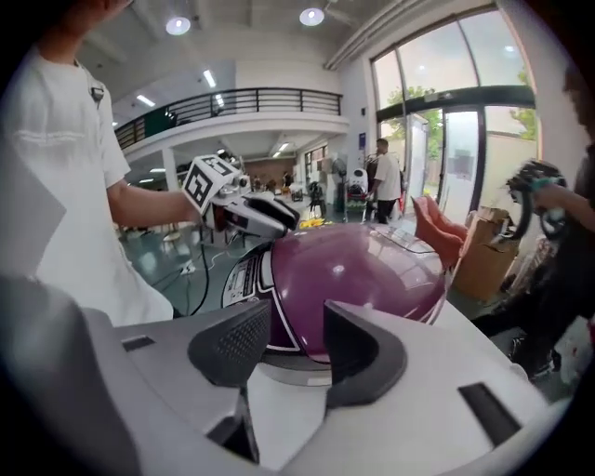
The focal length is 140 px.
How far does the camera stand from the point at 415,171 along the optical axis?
8.019ft

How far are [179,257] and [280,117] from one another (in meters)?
4.07

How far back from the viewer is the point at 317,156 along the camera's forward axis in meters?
5.44

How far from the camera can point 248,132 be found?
10.635ft

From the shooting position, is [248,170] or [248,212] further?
[248,170]

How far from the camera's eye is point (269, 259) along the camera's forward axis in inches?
8.07

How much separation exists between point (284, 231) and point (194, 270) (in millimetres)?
2303

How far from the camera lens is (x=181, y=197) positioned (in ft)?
0.69

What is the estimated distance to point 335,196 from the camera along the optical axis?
4386 millimetres

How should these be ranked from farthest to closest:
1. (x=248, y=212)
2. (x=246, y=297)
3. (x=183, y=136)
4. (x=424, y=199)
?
(x=183, y=136) > (x=424, y=199) > (x=248, y=212) > (x=246, y=297)

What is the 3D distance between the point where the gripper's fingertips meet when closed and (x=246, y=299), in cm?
7.9

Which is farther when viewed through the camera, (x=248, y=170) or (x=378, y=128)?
(x=248, y=170)

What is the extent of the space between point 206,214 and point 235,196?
58 millimetres

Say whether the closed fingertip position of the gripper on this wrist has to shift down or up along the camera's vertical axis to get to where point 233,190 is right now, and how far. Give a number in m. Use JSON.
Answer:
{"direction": "up", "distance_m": 0.131}

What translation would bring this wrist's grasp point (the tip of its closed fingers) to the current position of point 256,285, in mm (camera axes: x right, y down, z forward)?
(-47, 11, 60)

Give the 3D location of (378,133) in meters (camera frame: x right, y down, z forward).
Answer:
(2.065, -2.636, 2.903)

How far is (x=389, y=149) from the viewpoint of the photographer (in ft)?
9.28

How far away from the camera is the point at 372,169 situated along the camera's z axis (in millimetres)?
3022

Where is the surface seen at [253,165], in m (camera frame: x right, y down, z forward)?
(-1.973, -2.958, 5.540)

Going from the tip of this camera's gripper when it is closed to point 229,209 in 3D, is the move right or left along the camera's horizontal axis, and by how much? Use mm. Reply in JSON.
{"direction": "left", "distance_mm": 103}

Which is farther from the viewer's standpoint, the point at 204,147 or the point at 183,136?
the point at 204,147

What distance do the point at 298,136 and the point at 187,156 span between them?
4.36 meters

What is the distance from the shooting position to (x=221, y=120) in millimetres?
2723

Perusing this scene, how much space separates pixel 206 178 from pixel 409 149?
12.129 ft

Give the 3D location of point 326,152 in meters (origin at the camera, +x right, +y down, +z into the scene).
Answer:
(1.091, -3.256, 5.088)

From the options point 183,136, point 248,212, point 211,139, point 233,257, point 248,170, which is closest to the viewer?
point 248,212

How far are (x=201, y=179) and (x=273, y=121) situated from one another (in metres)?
4.25
